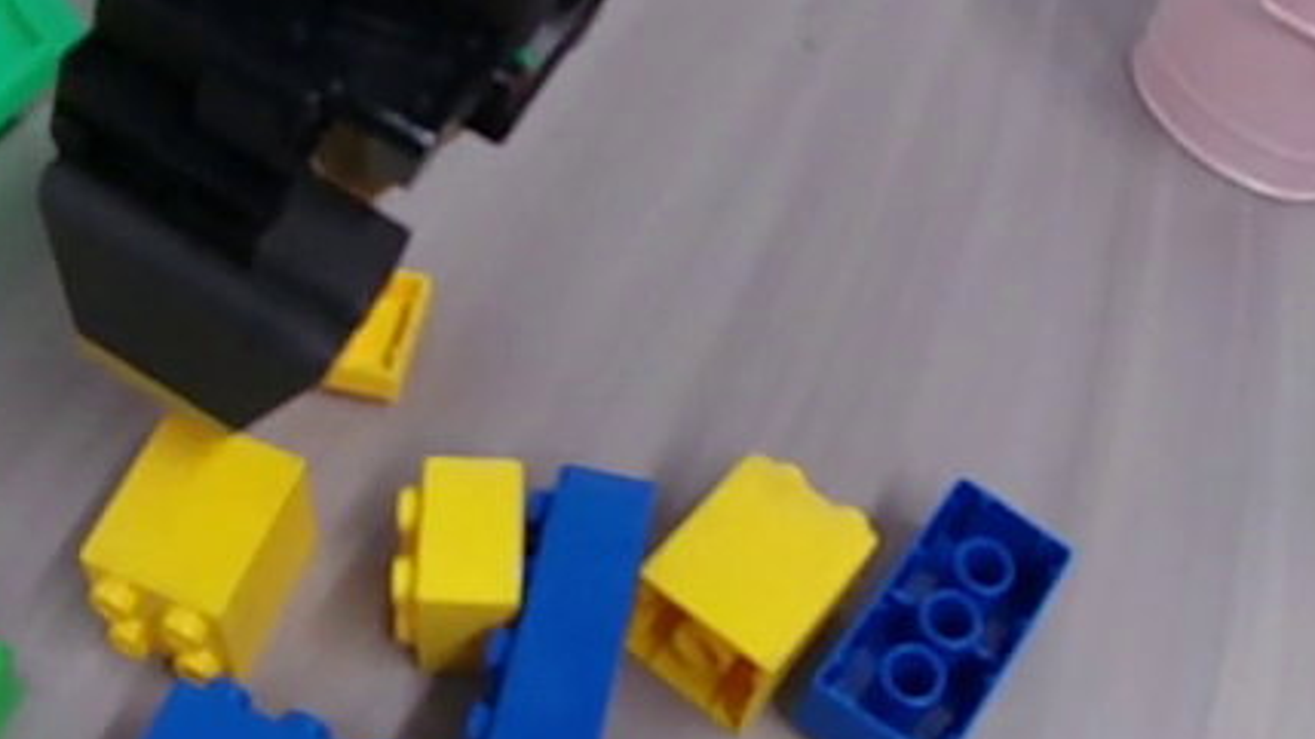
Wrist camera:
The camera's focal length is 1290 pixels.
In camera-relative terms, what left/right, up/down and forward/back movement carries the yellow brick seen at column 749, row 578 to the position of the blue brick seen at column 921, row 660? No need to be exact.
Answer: 0.04 m to the right / 0.02 m down / 0.00 m forward
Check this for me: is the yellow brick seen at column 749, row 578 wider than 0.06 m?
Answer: No
